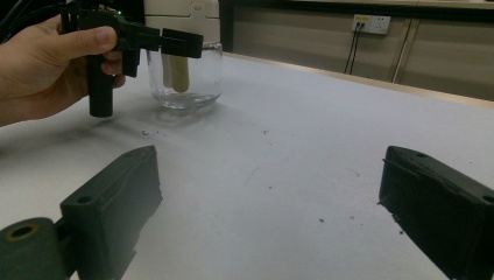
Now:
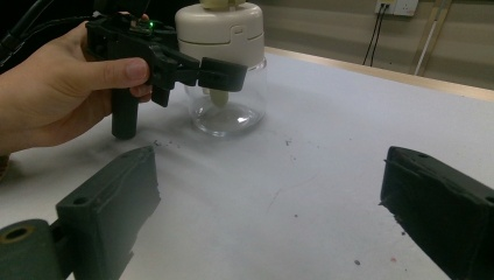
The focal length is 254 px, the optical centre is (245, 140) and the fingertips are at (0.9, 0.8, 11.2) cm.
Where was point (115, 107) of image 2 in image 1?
[91, 88]
